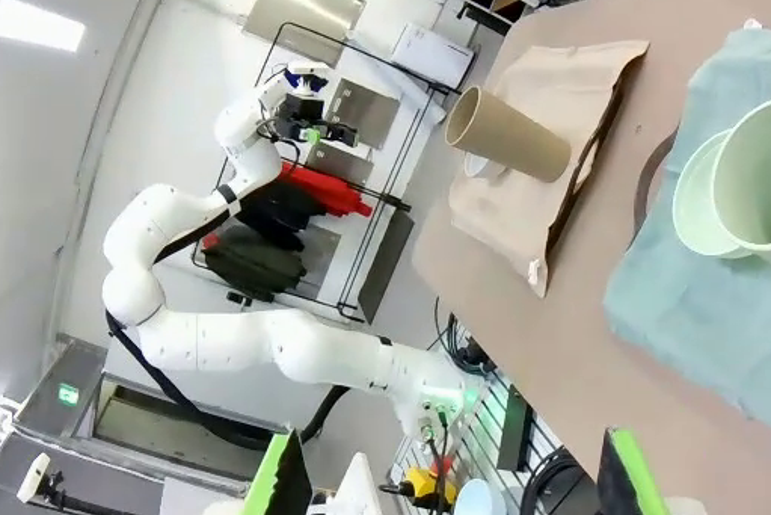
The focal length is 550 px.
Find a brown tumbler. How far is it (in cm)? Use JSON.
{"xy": [504, 138], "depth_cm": 68.6}
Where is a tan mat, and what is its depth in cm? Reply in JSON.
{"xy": [552, 86], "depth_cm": 79.9}
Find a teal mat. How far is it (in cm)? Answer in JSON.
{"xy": [770, 340], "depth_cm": 37.1}
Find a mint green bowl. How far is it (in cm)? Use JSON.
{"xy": [696, 204], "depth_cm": 43.4}
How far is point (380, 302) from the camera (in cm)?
421.3
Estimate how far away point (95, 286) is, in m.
3.948
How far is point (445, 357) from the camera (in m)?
1.113
